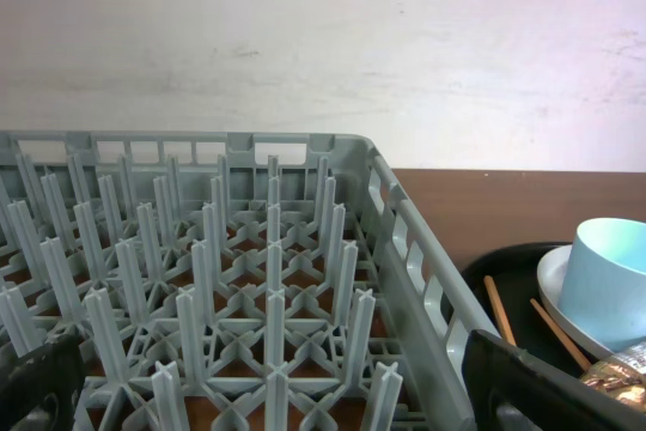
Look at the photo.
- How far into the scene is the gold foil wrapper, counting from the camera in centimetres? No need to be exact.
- approximately 27 centimeters
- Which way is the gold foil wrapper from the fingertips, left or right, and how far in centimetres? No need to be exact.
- right by 24 centimeters
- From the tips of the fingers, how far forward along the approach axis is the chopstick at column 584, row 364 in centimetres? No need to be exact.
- approximately 14 centimeters
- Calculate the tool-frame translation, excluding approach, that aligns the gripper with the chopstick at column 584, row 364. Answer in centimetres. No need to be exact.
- right by 24 centimeters and down by 16 centimeters
